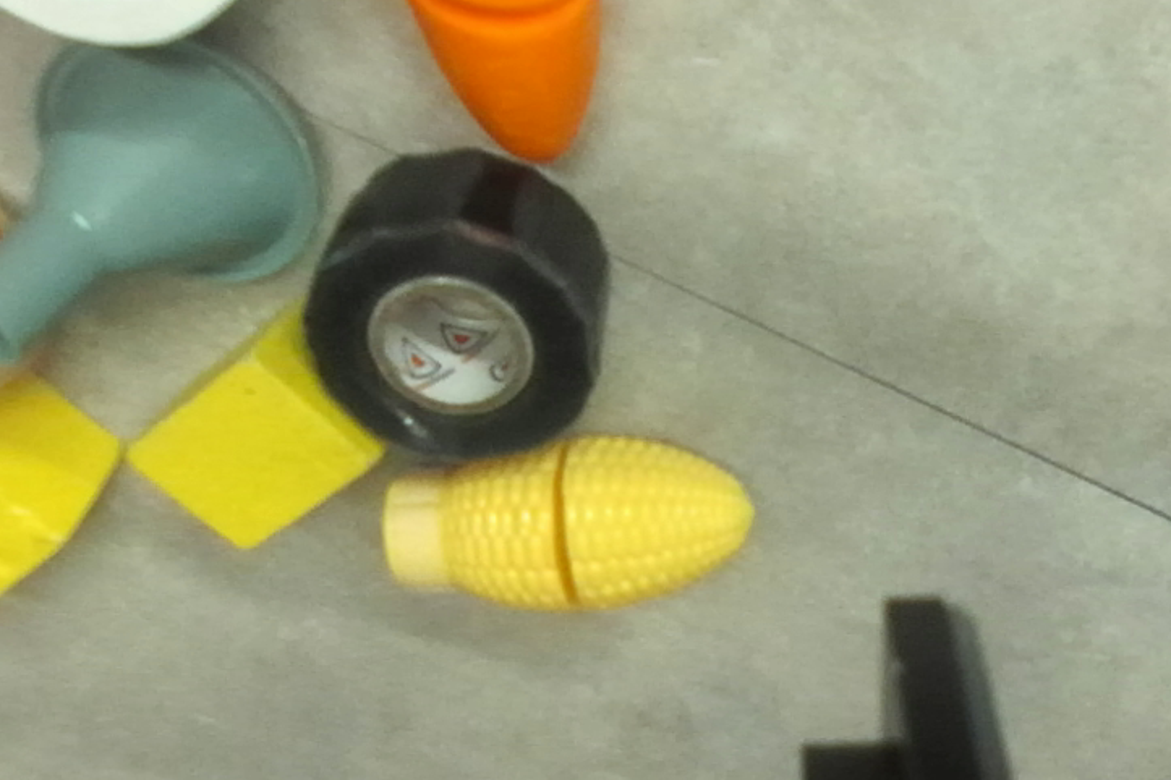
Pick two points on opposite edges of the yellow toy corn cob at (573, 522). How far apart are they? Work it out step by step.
Real span ≈ 8.0 cm
Edge pixels: (383, 522), (752, 522)
Span in pixels = 752 − 383 = 369 px
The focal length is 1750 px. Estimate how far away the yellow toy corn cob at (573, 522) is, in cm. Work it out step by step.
Distance = focal length × real span ÷ span in pixels = 1750 × 8.0 ÷ 369 = 37.9 cm
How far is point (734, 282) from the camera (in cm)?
36.2
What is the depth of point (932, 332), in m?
0.369
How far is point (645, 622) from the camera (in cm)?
43.2
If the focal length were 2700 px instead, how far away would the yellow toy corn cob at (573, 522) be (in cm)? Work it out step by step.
Distance = focal length × real span ÷ span in pixels = 2700 × 8.0 ÷ 369 = 58.5 cm
